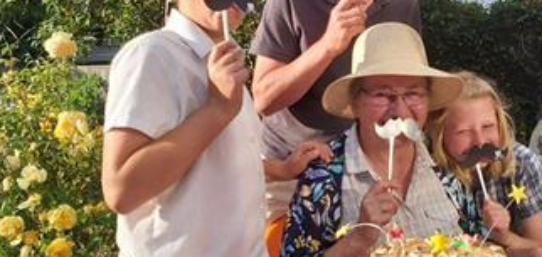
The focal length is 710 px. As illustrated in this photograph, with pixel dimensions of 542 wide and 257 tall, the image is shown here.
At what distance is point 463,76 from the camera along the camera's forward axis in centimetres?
229

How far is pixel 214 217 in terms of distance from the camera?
1.63m

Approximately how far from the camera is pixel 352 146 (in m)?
2.07

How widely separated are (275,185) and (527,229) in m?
0.84

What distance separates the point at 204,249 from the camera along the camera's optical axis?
1619mm

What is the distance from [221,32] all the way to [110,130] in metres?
0.42

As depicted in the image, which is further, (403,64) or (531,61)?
(531,61)

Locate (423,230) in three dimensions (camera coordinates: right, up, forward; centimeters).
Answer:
(44, -30, 200)

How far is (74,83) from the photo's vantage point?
442 centimetres

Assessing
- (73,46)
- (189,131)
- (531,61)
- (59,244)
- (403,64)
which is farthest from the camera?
(531,61)

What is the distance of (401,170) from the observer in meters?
2.07

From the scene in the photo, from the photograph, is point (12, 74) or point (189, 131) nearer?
point (189, 131)

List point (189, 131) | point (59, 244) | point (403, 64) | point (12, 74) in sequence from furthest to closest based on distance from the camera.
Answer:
1. point (12, 74)
2. point (59, 244)
3. point (403, 64)
4. point (189, 131)

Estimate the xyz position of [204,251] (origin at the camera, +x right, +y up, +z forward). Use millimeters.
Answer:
(-149, -279, 1618)

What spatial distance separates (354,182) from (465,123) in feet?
1.55

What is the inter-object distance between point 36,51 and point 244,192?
661cm

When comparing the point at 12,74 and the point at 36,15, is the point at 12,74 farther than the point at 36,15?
No

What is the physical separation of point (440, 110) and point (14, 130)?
2.51 metres

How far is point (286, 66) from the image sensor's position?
228 centimetres

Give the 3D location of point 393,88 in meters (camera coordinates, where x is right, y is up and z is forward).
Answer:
(0.36, 0.12, 2.04)

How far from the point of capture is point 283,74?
2.24 m

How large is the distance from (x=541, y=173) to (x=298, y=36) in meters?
0.95

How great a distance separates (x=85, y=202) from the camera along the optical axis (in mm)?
3644
